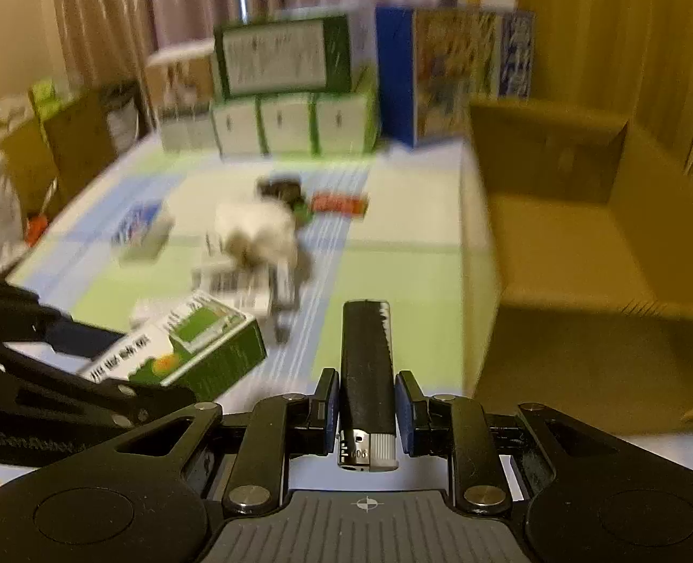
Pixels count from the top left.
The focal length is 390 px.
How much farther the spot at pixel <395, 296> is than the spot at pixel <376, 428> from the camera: 24.0 cm.
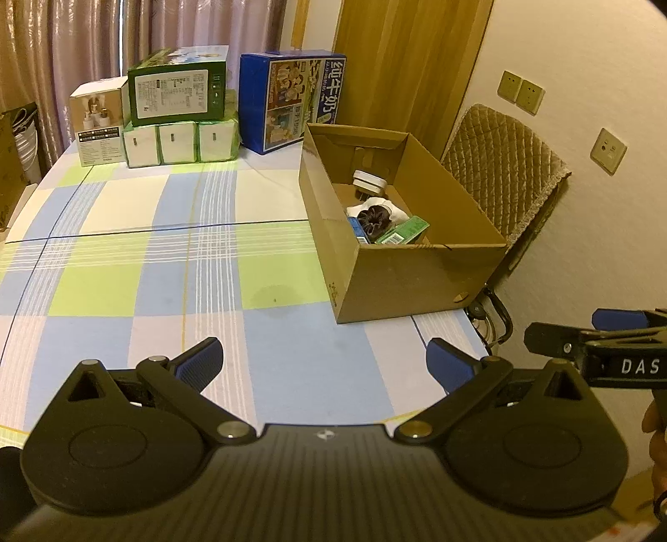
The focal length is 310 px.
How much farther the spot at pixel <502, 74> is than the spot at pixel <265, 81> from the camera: 17.8 cm.
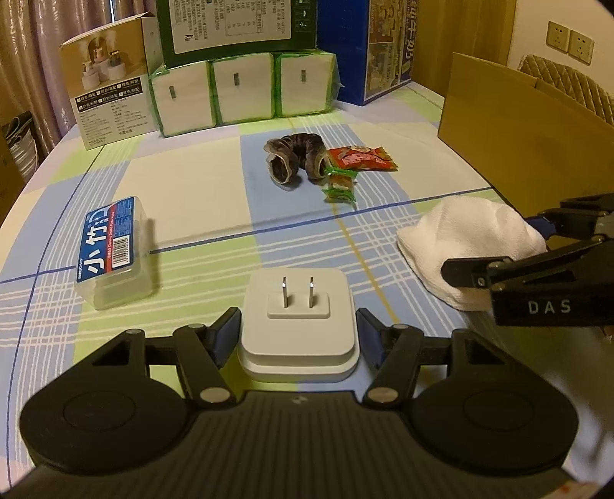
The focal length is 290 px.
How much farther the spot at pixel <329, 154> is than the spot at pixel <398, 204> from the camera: 4.4 cm.
